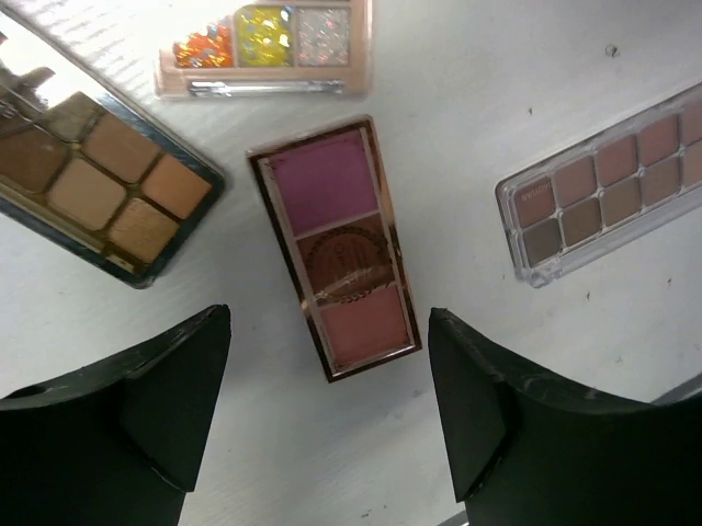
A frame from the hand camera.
Tell me how much farther the gripper must advance to line up with the multicolour palette at 264,45.
(A) 6.0 centimetres
(B) 3.2 centimetres
A
For alignment with the multicolour palette at 264,45, would you move the gripper left or right?
(A) left
(B) right
A
Along the approach direction, how far is the mauve palette at 609,181 past the fingertips?
(A) 12.0 centimetres
(B) 6.7 centimetres
B
How far forward along the tool axis does the pink palette at 335,247 sit relative to the gripper's fingertips?
(A) 1.5 centimetres
(B) 0.3 centimetres
(C) 0.7 centimetres
(D) 3.2 centimetres
D
Estimate the left/right move needed to align the gripper with the pink palette at 335,247. In centimeters, please.
right: 0.2 centimetres
In the left-right direction, how far is the brown palette at 93,181 from the fingers?
(A) left: 7.7 centimetres
(B) right: 7.7 centimetres
A
How deep is the brown palette at 93,181 relative to the fingertips, in the gripper's pointing direction?
(A) 1.4 centimetres
(B) 6.0 centimetres
(C) 2.9 centimetres
(D) 12.6 centimetres
C
What side-to-side motion aligns the claw with the mauve palette at 609,181?
(A) right: 12.2 centimetres
(B) left: 12.2 centimetres
A
